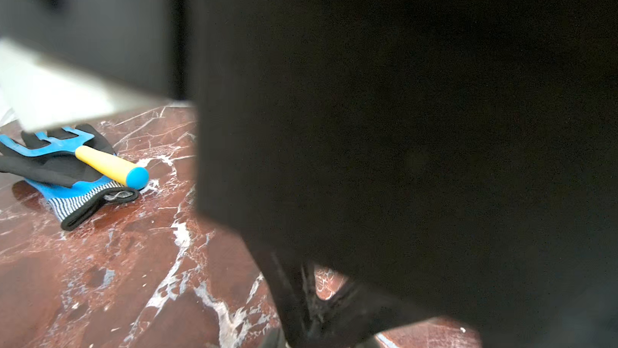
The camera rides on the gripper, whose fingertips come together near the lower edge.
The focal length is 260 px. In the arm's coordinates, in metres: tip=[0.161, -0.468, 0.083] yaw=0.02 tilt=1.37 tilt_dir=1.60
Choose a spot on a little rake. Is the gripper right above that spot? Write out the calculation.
Little rake: at (108, 166)
Spot straight below the gripper: (318, 337)
Gap right in the picture ≈ -0.238 m
Gap up in the picture ≈ 0.201 m
Picture right, in the arm's axes = (cos(yaw), sin(yaw)) = (cos(0.02), sin(0.02)) = (1.000, 0.020)
Picture up, in the arm's axes = (-sin(yaw), cos(yaw)) = (-0.020, 1.000)
Move = gap right × picture right + gap up × picture up = -0.238 × (1.000, 0.020) + 0.201 × (-0.020, 1.000) = (-0.242, 0.196) m
Target = tip + move = (0.161, -0.468) + (-0.242, 0.196) = (-0.081, -0.272) m
Length of the move = √((-0.242)² + 0.196²) = 0.311 m
Lined up (within 0.02 m)? 0.311 ≥ 0.02, so no
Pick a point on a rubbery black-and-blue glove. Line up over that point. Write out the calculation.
Rubbery black-and-blue glove: at (52, 171)
Spot straight below the gripper: (318, 337)
Gap right in the picture ≈ -0.310 m
Gap up in the picture ≈ 0.205 m
Picture right, in the arm's axes = (cos(yaw), sin(yaw)) = (cos(0.02), sin(0.02)) = (1.000, 0.020)
Picture up, in the arm's axes = (-sin(yaw), cos(yaw)) = (-0.020, 1.000)
Move = gap right × picture right + gap up × picture up = -0.310 × (1.000, 0.020) + 0.205 × (-0.020, 1.000) = (-0.314, 0.199) m
Target = tip + move = (0.161, -0.468) + (-0.314, 0.199) = (-0.153, -0.269) m
Length of the move = √((-0.314)² + 0.199²) = 0.372 m
Already lined up (within 0.02 m)? 0.372 ≥ 0.02, so no
